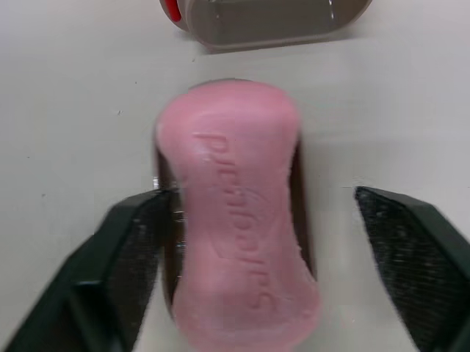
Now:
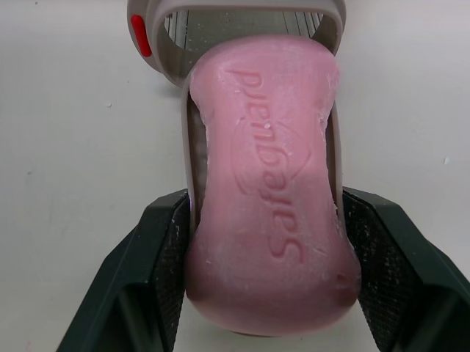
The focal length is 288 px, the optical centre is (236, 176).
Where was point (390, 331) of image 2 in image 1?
on the gripper
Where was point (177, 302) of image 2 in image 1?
on the gripper
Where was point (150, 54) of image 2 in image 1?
moved
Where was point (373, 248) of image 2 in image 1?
on the gripper
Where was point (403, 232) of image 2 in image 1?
on the gripper
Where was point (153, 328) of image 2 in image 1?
on the gripper
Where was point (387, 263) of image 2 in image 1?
on the gripper
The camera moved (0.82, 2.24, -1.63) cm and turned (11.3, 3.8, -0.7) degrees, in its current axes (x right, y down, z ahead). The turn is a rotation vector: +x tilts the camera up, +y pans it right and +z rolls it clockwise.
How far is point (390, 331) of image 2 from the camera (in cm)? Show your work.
Match in image 1: it moves with the camera, so can't triangulate
Depth ~ 6.6 cm
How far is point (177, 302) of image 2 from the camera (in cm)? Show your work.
Match in image 1: it moves with the camera, so can't triangulate
Depth ~ 7.4 cm
